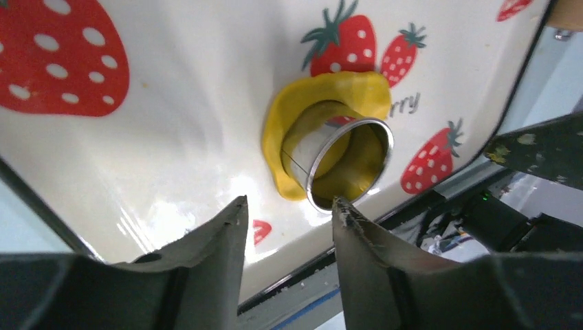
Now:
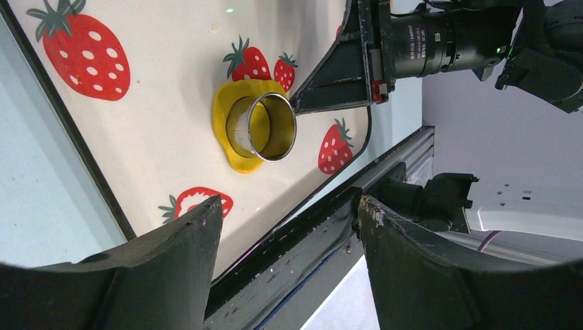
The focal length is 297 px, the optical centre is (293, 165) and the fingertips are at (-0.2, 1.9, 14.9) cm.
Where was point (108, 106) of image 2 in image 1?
[89, 126]
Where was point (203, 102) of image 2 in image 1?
[252, 110]
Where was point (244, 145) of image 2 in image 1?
[299, 183]
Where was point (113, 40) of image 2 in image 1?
[97, 14]
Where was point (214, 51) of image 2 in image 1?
[291, 24]
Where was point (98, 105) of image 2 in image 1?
[71, 126]
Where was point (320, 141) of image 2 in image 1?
[416, 149]
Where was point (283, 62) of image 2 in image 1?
[404, 39]
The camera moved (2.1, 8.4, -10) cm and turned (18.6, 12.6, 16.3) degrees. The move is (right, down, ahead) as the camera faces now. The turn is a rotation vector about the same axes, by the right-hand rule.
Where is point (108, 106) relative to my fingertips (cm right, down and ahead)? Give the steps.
Same point in image 1: (89, 126)
Lens distortion: small
With the camera's turn undone = (89, 126) rotated by (-18.6, -12.6, -16.3) degrees = (-28, 311)
Disparity in y = 311 - 106 = 205 px
Pixels from centre = 311 - 165 = 146 px
Depth = (focal length * move down - pixels from centre * move ahead) / disparity = (297 * 8.4 - 146 * (-10)) / 205 = (2494.8 - (-1460)) / 205 = 3954.8 / 205 = 19.3 cm
Right of the camera: about -12.2 cm
Down from the camera: about -3.9 cm
Offset = (right, down, depth) - fingertips = (-12.2, -3.9, 19.3) - (-0.2, 1.9, 14.9) = (-12.0, -5.8, 4.4) cm
Would closing now pinch that exact spot? no
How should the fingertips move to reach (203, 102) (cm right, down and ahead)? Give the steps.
Same point in image 1: (252, 110)
Lens distortion: small
With the camera's turn undone = (252, 110) rotated by (-18.6, -12.6, -16.3) degrees = (182, 230)
Disparity in y = 230 - 102 = 128 px
Pixels from centre = 230 - 165 = 65 px
Depth = (focal length * move down - pixels from centre * move ahead) / disparity = (297 * 8.4 - 65 * (-10)) / 128 = (2494.8 - (-650)) / 128 = 3144.8 / 128 = 24.6 cm
Right of the camera = (x - centre x) * depth / focal length = (203 - 293) * 24.6 / 297 = -7.5 cm
Down from the camera = (y - centre y) * depth / focal length = (102 - 165) * 24.6 / 297 = -5.2 cm
Offset = (right, down, depth) - fingertips = (-7.5, -5.2, 24.6) - (-0.2, 1.9, 14.9) = (-7.3, -7.1, 9.7) cm
Would closing now pinch that exact spot? no
